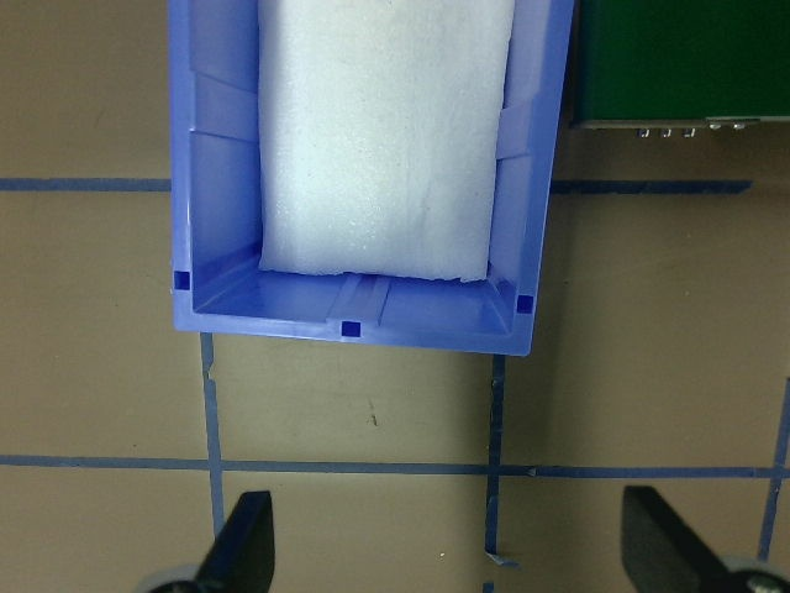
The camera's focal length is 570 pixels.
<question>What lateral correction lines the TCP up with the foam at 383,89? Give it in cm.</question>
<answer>left 2.4</answer>
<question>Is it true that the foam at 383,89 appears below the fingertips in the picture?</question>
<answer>no</answer>
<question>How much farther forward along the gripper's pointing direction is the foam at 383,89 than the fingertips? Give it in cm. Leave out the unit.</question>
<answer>24.2</answer>
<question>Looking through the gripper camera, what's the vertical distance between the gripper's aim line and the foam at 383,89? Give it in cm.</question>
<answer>up 17.1</answer>
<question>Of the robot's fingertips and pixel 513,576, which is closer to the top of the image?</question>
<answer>the robot's fingertips</answer>
